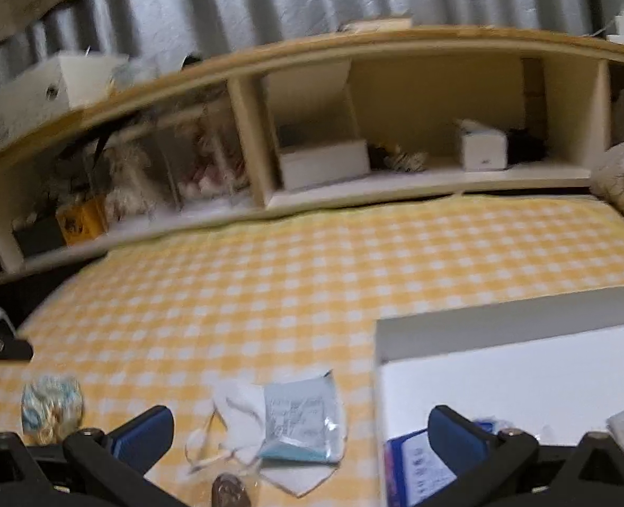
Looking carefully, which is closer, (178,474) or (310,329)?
(178,474)

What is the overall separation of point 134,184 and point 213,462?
65.4 cm

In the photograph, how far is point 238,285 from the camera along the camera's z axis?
0.536 meters

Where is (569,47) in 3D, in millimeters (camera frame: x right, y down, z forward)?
(463, -398, 535)

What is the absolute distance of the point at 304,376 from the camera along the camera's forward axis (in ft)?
1.221

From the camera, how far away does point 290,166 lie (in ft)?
2.488

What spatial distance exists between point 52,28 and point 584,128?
4.521 feet

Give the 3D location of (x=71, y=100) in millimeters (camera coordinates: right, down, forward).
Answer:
(-431, -296, 585)

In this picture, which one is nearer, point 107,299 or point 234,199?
point 107,299

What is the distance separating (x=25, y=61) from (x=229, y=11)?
649mm

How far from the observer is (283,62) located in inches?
23.65

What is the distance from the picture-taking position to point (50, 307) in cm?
56.4

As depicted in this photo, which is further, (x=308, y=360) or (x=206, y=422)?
(x=308, y=360)

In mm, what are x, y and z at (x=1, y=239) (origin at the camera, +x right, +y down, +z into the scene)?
(-777, -68, 769)

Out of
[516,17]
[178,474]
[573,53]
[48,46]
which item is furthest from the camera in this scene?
[48,46]

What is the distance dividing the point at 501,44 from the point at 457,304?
47.4 centimetres

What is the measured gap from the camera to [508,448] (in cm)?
7.2

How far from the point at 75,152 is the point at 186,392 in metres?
0.637

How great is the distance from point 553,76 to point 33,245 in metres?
1.327

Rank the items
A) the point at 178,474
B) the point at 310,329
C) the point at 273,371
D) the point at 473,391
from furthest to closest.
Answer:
the point at 310,329 > the point at 273,371 > the point at 473,391 > the point at 178,474

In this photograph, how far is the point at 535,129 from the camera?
2.765ft

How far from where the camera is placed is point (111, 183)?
0.782 m

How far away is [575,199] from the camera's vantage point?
60.8cm
